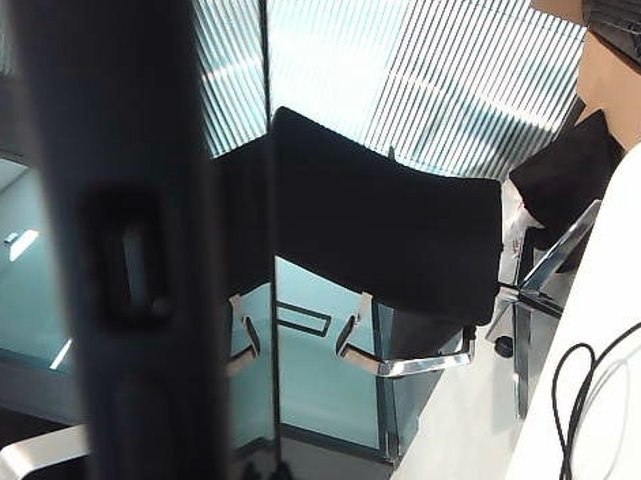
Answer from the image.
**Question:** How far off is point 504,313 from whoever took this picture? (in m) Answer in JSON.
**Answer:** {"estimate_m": 2.09}

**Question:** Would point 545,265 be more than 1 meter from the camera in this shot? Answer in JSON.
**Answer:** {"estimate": true}

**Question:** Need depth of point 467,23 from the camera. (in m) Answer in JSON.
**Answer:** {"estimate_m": 2.06}

